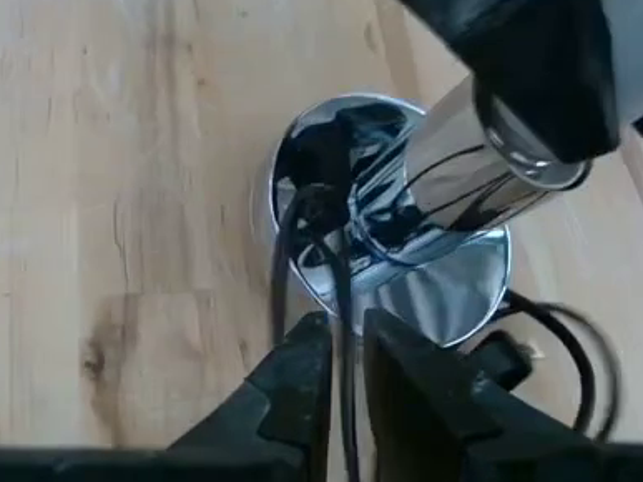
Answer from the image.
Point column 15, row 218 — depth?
0.168 m, roughly.
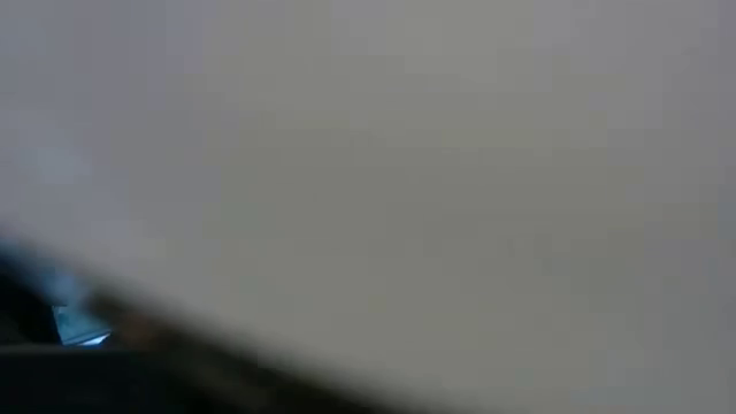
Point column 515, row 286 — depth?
0.046 m, roughly.
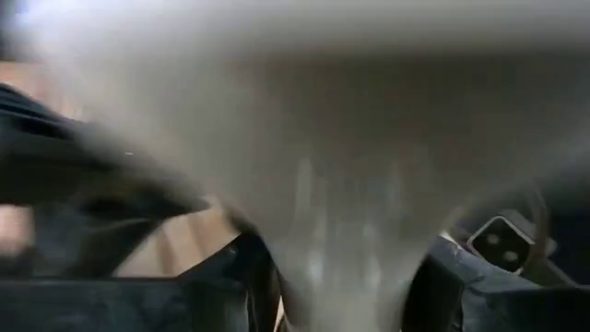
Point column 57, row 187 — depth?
0.097 m, roughly.
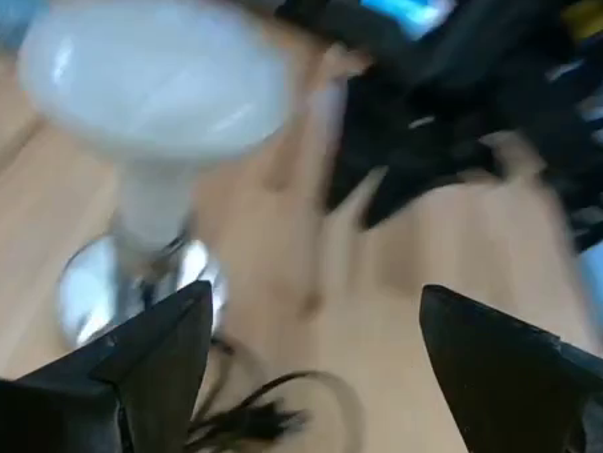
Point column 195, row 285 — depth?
0.099 m, roughly.
